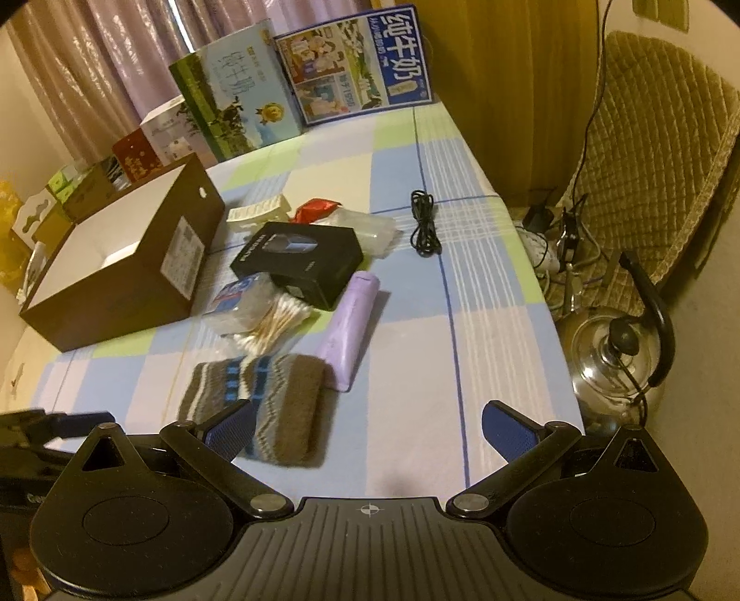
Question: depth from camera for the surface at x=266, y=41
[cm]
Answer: 46.9 centimeters

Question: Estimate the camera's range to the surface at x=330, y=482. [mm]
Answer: 249 millimeters

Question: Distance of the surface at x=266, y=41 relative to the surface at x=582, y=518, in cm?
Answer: 73.0 centimeters

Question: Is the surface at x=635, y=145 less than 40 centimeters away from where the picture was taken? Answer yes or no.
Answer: no

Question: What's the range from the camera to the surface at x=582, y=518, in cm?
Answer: 4.6 centimeters

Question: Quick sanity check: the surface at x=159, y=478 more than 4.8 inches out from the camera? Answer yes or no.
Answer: no

